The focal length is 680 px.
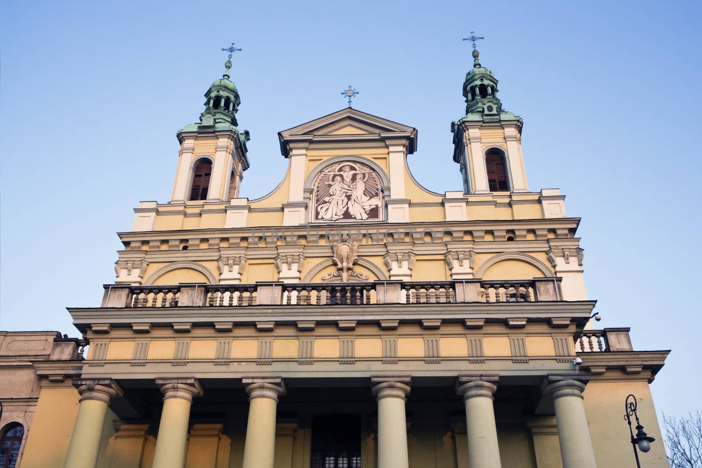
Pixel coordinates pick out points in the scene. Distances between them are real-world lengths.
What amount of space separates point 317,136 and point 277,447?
45.3ft

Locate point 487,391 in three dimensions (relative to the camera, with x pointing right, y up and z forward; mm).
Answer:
(3644, -4201, 18188)

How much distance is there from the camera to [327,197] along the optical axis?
28.3 metres

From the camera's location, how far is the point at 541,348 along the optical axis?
1880 centimetres

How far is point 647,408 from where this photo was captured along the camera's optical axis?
69.2 ft

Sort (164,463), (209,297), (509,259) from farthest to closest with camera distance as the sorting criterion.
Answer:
(509,259) → (209,297) → (164,463)

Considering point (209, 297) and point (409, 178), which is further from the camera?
point (409, 178)

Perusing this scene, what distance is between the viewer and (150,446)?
2184 centimetres

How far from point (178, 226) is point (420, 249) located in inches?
396

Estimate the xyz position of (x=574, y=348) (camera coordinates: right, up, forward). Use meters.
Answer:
(6.47, -3.31, 19.66)

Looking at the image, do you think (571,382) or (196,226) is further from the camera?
(196,226)

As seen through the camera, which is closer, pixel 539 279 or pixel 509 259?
pixel 539 279

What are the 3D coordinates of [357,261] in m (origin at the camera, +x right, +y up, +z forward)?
(0.24, -1.06, 26.03)

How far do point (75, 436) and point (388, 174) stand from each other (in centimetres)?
1587

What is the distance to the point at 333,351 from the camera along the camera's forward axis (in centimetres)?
1903

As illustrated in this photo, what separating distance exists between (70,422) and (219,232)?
8793 millimetres

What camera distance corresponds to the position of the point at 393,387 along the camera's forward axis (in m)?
18.3

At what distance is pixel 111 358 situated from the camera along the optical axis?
19.3m

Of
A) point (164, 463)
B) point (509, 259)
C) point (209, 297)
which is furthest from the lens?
point (509, 259)

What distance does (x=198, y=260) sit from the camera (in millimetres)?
26797

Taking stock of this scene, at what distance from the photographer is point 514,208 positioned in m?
27.6

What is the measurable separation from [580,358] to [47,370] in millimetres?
17008

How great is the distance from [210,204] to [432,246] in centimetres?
963
